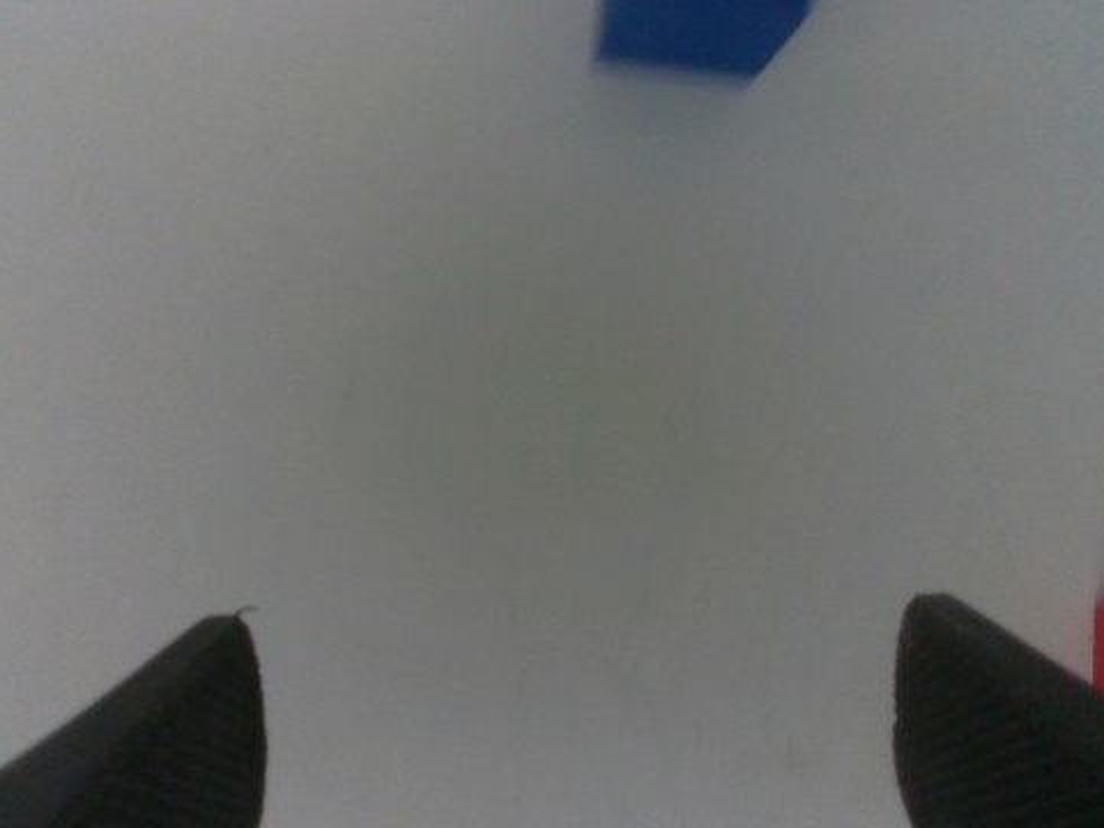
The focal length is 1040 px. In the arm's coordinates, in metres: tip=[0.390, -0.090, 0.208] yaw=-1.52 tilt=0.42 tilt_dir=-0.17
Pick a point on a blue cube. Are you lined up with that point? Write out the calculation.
Blue cube: pixel (711, 35)
Going straight down, the gripper lands at: (506, 531)
Error right in the picture ~ 0.060 m
Error up in the picture ~ 0.135 m
Picture right, in the arm's axes = (cos(yaw), sin(yaw)) = (cos(-1.52), sin(-1.52)) = (0.051, -0.999)
Picture up, in the arm's axes = (-sin(yaw), cos(yaw)) = (0.999, 0.051)
Move = error right * picture right + error up * picture up = 0.060 * (0.051, -0.999) + 0.135 * (0.999, 0.051) = (0.138, -0.053) m
Goal = tip + move = (0.390, -0.090) + (0.138, -0.053) = (0.528, -0.143) m
Length of the move = sqrt(0.138**2 + (-0.053)**2) = 0.148 m
Lined up (within 0.02 m)? 0.148 >= 0.02, so no
